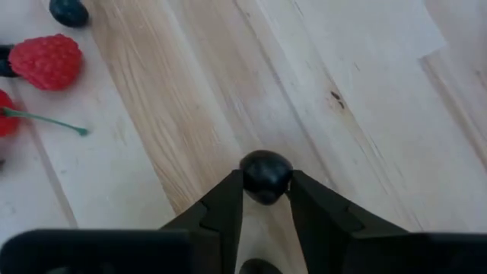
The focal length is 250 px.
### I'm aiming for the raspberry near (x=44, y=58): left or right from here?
Left!

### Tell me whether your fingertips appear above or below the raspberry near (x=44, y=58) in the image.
Below

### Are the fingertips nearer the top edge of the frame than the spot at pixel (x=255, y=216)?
Yes

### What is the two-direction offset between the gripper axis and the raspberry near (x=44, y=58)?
0.099 m left and 0.051 m up

